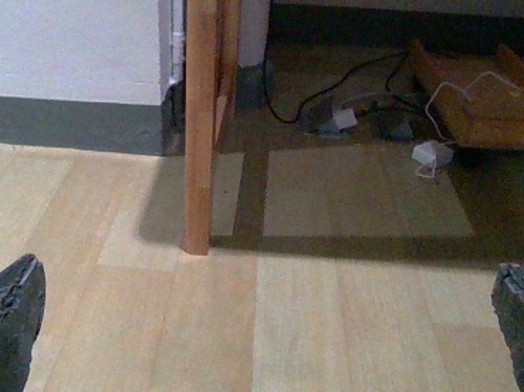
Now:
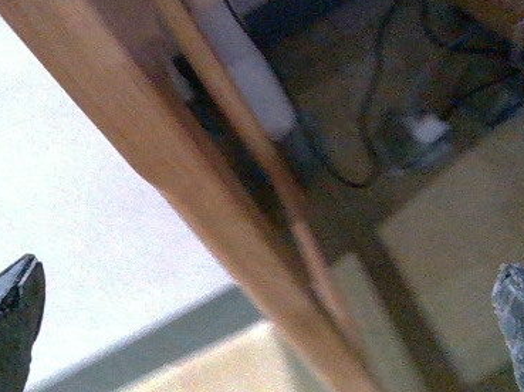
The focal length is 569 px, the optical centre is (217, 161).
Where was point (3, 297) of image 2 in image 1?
on the gripper
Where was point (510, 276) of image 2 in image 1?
on the gripper
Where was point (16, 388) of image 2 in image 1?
on the gripper
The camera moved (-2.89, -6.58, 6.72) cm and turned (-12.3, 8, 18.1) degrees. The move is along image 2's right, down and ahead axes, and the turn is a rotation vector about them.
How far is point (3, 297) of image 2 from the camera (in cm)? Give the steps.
Same point in image 1: it moves with the camera, so can't triangulate
Depth by eye: about 8.4 cm
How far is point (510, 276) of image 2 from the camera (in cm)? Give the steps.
Same point in image 1: it moves with the camera, so can't triangulate
Depth by eye: about 9.7 cm
